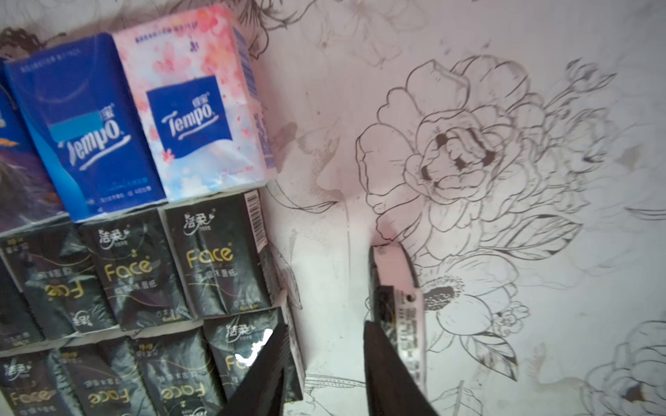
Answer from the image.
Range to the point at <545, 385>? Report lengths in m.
0.161 meters
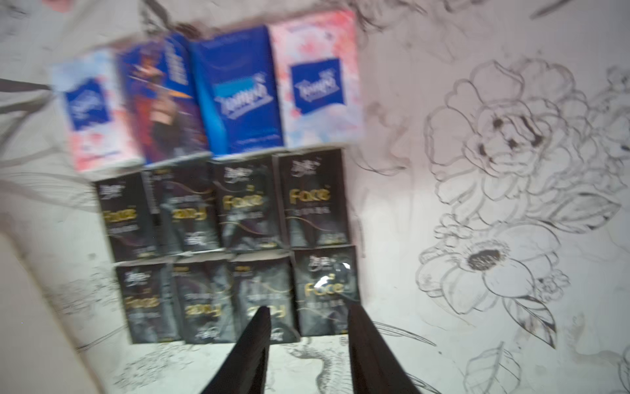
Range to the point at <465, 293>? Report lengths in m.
0.171 meters
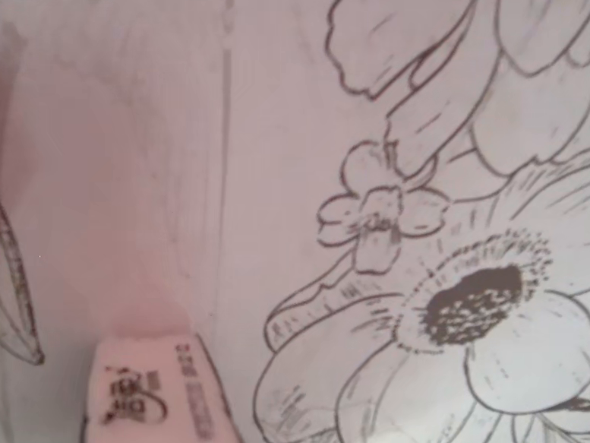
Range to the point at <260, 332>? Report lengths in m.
0.099 meters
